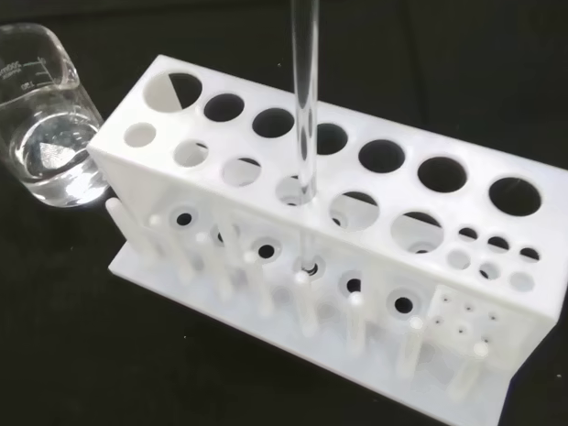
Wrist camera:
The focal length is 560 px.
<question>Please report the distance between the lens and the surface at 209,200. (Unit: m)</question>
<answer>About 0.271 m</answer>
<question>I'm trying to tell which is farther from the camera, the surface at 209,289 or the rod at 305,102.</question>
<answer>The surface at 209,289</answer>
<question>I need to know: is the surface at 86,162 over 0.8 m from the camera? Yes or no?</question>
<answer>No</answer>
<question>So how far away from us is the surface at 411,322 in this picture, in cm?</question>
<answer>About 23.8 cm</answer>
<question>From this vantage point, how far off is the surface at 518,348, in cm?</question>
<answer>About 25.0 cm</answer>
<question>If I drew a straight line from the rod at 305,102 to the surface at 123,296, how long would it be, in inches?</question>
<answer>About 7.6 in</answer>
